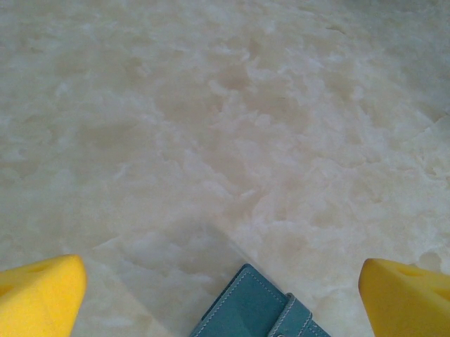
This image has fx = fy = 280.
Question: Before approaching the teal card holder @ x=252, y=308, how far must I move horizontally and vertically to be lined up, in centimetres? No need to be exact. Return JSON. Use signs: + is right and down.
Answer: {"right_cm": 2, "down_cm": 12}

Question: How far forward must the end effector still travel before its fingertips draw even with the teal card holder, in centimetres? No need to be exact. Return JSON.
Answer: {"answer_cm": 7}

